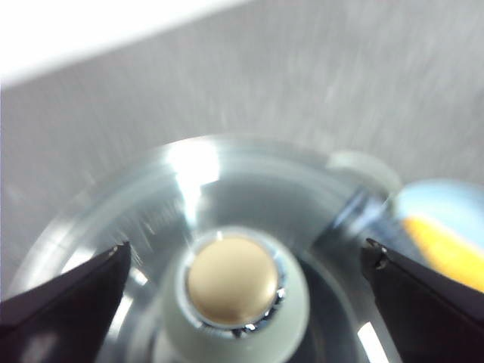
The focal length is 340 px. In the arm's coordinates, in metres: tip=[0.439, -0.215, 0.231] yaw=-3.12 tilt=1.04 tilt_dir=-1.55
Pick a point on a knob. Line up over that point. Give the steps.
Knob: pixel (234, 290)
Where the gripper would land: (248, 272)
Error right in the picture ≈ -0.006 m
Error up in the picture ≈ -0.008 m
Picture right, in the arm's axes = (cos(yaw), sin(yaw)) = (cos(-3.12), sin(-3.12)) = (-1.000, -0.022)
Picture up, in the arm's axes = (-sin(yaw), cos(yaw)) = (0.022, -1.000)
Move = error right × picture right + error up × picture up = -0.006 × (-1.000, -0.022) + (-0.008) × (0.022, -1.000) = (0.006, 0.008) m
New position = tip + move = (0.439, -0.215) + (0.006, 0.008) = (0.445, -0.207) m
Length of the move = √(0.006² + 0.008²) = 0.010 m
Lined up before moving (within 0.02 m)? 0.010 < 0.02, so yes
